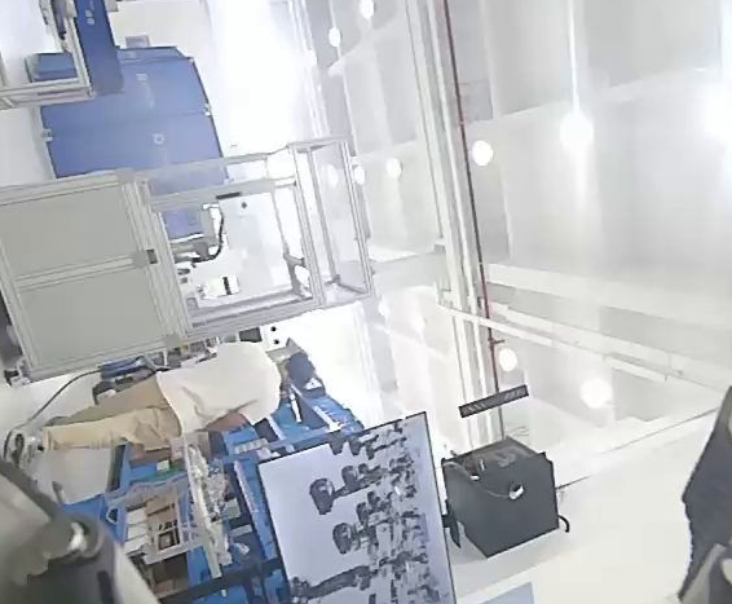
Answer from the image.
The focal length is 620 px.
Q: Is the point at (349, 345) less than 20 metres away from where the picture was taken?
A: Yes
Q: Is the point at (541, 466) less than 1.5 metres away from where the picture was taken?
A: No
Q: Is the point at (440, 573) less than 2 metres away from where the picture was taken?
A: No
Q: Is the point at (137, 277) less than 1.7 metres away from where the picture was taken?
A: No
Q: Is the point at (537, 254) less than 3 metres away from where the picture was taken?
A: No
